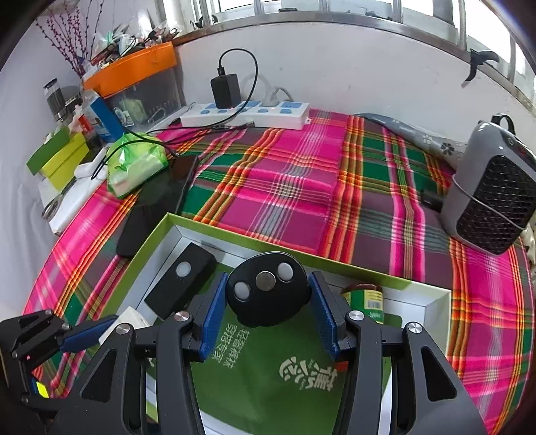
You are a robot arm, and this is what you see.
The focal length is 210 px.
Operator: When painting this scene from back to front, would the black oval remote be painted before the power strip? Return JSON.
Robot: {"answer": "no"}
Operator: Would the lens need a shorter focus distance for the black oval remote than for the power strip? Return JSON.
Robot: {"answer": "yes"}
